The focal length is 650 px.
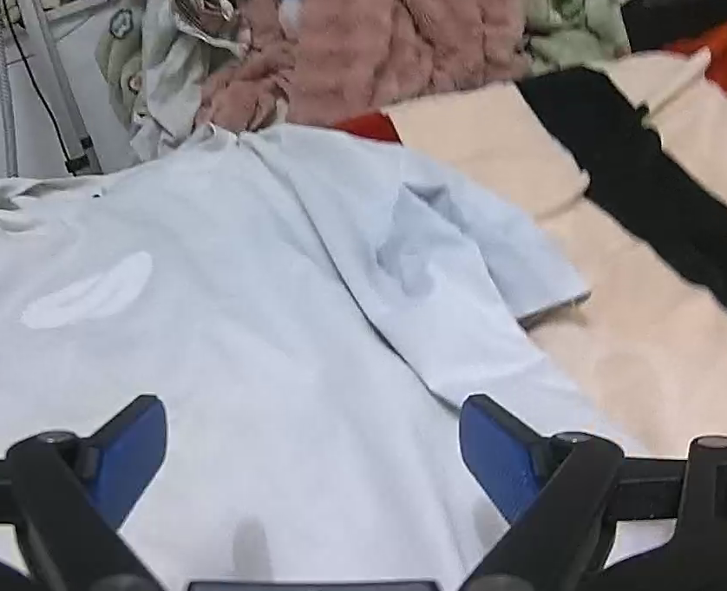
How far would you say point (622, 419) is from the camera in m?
0.253

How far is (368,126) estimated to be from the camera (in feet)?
1.805

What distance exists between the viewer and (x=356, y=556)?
0.210 meters

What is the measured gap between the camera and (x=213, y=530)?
22.3 cm

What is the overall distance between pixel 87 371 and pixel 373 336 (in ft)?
0.514

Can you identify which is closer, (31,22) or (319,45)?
(319,45)

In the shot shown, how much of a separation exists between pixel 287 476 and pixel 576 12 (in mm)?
1200

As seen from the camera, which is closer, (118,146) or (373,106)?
(373,106)

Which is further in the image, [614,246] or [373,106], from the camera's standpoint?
[373,106]

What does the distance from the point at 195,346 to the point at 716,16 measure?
114.4 centimetres

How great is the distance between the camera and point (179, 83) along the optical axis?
112.4 centimetres

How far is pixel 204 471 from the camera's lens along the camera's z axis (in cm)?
25.1

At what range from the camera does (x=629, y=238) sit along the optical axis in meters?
0.376

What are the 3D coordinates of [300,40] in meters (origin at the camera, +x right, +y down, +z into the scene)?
(-0.099, -0.416, 0.991)

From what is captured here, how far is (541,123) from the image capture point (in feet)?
1.649

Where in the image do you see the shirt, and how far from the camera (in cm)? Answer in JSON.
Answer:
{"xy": [217, 324], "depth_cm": 34.9}

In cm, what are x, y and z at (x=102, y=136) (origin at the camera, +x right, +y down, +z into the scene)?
(-63.2, -38.4, 144.3)

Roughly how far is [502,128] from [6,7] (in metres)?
1.187
